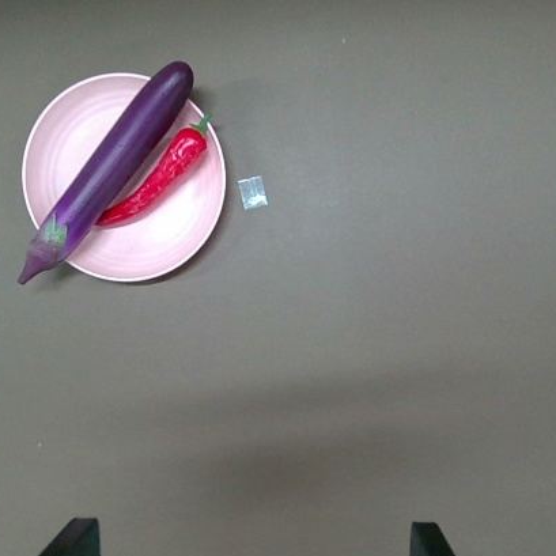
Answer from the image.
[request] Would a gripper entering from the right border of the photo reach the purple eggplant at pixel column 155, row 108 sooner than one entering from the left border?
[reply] no
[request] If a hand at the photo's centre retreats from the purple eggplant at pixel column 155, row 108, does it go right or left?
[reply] right
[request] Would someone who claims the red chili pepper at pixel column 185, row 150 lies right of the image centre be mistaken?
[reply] yes
